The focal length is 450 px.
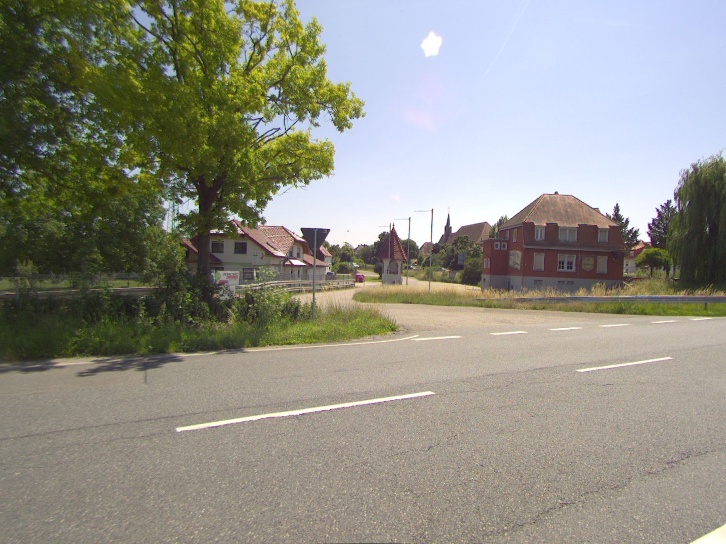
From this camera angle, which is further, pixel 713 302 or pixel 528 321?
pixel 713 302

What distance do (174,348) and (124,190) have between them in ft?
33.3

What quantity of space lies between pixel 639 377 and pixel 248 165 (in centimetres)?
1118

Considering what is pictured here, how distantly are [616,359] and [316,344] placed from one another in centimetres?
556

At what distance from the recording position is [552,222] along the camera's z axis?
2232 inches

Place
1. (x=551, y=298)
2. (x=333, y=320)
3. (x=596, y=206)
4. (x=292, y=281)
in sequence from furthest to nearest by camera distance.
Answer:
(x=596, y=206) → (x=292, y=281) → (x=551, y=298) → (x=333, y=320)

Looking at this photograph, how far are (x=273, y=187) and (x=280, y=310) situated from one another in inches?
236

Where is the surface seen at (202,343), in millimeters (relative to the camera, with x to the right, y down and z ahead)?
(-3077, 1329, 8606)

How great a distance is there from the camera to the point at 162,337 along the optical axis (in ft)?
28.0

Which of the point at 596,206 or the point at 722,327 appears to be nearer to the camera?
the point at 722,327

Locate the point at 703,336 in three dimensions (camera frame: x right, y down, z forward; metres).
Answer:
(8.50, 1.55, 11.00)

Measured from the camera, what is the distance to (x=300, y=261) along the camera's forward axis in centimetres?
5883

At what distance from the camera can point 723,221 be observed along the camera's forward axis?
143ft

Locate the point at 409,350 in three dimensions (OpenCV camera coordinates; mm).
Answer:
(887, 1425, 8402)

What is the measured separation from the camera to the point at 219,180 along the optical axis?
1453cm

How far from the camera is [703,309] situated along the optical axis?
63.3 ft

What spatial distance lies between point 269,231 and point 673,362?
173 ft

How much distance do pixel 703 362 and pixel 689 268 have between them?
49290 mm

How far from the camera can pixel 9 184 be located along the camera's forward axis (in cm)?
1463

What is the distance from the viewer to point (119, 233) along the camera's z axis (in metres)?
35.2

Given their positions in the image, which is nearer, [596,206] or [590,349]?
[590,349]

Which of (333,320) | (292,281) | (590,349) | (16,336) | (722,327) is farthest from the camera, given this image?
(292,281)

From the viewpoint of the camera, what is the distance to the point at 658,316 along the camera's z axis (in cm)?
1616
